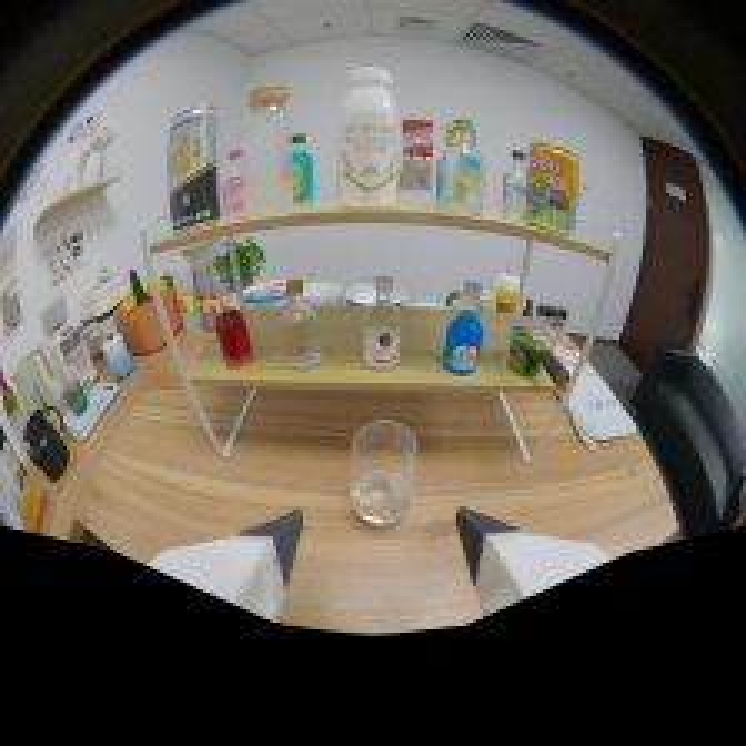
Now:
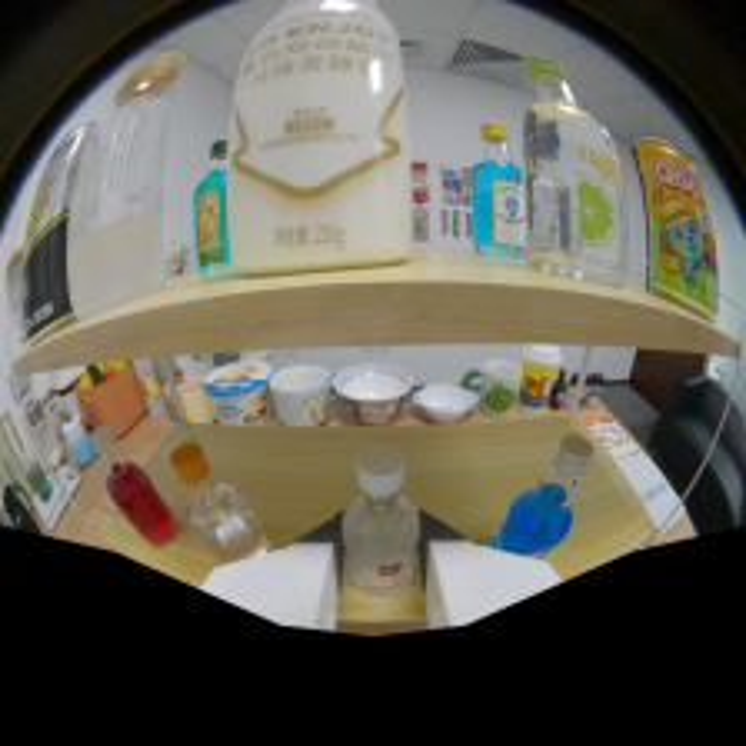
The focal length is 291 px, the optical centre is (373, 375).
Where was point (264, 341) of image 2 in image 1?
[360, 221]
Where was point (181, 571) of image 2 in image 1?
[258, 374]
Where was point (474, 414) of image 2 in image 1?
hidden
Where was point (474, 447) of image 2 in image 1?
[440, 319]
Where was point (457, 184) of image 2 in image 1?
hidden
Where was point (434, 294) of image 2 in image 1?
[398, 213]
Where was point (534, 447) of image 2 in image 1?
hidden
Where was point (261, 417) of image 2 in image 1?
hidden
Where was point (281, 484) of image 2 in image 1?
[321, 331]
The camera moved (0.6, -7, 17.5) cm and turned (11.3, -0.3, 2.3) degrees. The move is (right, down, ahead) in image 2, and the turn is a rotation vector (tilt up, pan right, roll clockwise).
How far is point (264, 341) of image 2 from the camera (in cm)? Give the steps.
In image 1: (360, 221)
Lens distortion: too large to triangulate
Estimated depth: about 4.8 cm
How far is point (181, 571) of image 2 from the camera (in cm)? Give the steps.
In image 1: (258, 374)
Lens distortion: too large to triangulate
Estimated depth: about 13.1 cm
